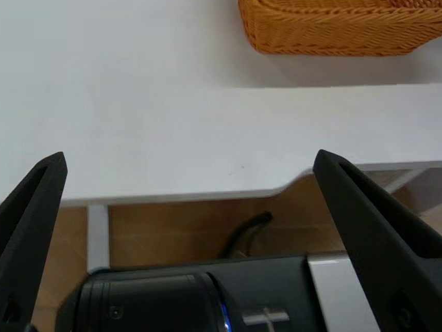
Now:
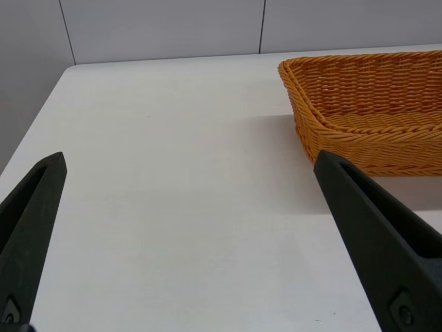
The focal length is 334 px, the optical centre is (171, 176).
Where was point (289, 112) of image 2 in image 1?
out of view
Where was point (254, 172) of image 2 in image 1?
[195, 47]
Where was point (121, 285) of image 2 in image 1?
[73, 148]
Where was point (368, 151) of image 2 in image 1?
[295, 30]
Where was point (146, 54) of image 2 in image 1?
out of view
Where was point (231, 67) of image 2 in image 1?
out of view
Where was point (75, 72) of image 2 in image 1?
out of view
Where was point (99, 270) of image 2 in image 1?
[52, 136]
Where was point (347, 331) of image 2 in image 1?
[254, 179]
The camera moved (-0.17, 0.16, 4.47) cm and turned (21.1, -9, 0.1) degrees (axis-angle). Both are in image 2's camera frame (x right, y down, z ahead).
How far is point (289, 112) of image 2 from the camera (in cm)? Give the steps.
Same point in image 1: out of view, so can't triangulate
Depth by eye ≈ 52.4 cm
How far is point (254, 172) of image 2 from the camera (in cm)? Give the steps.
Same point in image 1: (195, 47)
Lens distortion: small
Corrected for the turn = (195, 47) rotated by (-21.1, 9, -0.1) degrees = (246, 175)
Shift in x = 246 - 254 = -8 px, too small to triangulate
Depth by eye ≈ 42.3 cm
